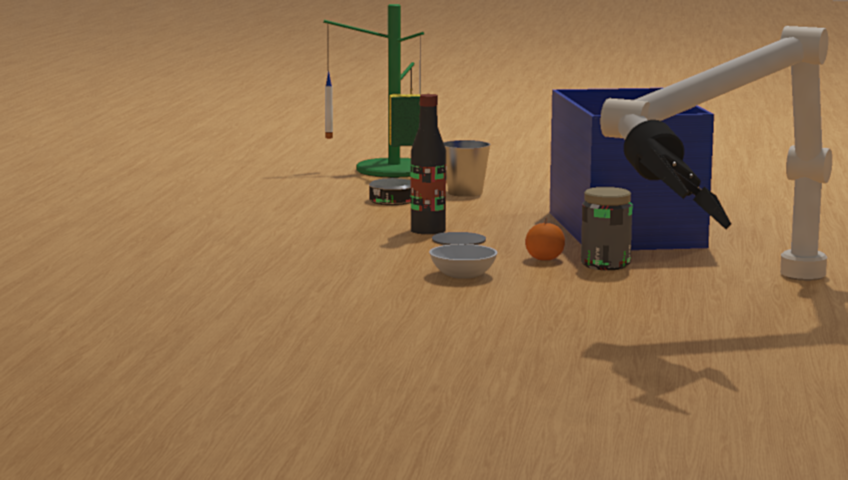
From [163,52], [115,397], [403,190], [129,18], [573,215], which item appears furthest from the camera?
[129,18]

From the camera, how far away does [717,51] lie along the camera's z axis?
17.596 ft

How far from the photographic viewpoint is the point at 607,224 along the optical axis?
2609mm

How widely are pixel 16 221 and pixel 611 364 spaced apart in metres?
1.241

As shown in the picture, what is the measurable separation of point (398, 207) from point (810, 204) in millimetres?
809

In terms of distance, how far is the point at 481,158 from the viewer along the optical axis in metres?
3.154

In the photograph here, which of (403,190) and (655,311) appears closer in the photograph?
(655,311)

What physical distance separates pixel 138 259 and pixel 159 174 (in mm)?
701

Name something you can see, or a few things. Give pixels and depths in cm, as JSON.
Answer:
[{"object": "jar", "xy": [606, 229], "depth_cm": 261.1}, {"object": "bottle", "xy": [428, 172], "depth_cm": 284.1}]

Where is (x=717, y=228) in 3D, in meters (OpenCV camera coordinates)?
(0.501, -0.020, 2.920)

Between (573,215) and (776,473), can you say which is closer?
(776,473)

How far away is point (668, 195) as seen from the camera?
2749 millimetres

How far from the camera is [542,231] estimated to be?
266.5 centimetres

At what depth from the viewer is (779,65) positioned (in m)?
2.431

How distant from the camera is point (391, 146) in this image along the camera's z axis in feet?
11.129

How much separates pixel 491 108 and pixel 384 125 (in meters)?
0.368

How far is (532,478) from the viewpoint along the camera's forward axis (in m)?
1.775

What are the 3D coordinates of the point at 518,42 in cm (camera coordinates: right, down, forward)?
(30.8, -64.4, 557.8)
